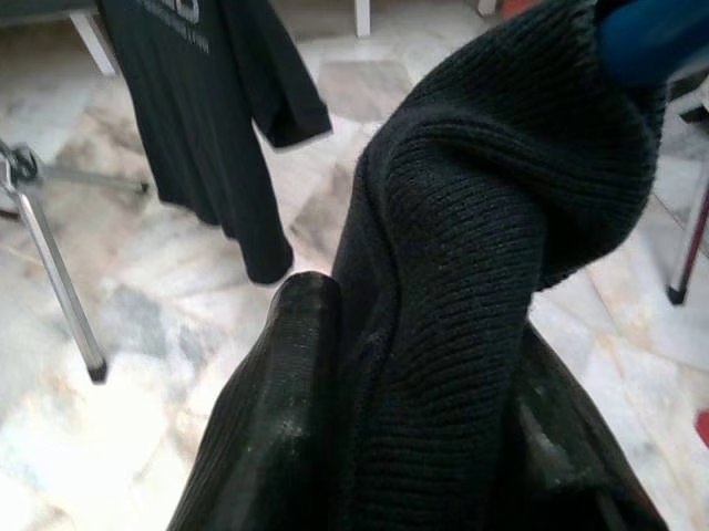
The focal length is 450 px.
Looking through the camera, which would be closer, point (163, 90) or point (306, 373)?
point (306, 373)

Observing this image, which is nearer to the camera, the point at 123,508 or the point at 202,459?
the point at 202,459

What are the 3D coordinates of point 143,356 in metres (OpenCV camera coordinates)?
(-0.394, 0.169, 0.811)

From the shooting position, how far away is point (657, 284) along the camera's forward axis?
0.866 m

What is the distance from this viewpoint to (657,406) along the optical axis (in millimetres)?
756

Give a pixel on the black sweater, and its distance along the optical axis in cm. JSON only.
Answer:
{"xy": [465, 288], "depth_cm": 5.6}

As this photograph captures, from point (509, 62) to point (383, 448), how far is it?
5.4 centimetres

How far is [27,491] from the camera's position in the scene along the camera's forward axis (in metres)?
0.706

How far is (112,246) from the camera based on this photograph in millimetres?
935

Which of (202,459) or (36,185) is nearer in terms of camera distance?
(202,459)

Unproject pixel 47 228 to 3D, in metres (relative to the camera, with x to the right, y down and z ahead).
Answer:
(-0.491, -0.056, 0.697)

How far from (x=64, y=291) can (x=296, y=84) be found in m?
0.524

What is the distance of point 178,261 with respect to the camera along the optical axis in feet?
2.993

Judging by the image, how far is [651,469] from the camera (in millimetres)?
710

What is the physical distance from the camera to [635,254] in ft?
2.956

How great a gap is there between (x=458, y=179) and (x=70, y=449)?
894 millimetres

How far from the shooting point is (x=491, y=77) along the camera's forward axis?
0.064 metres
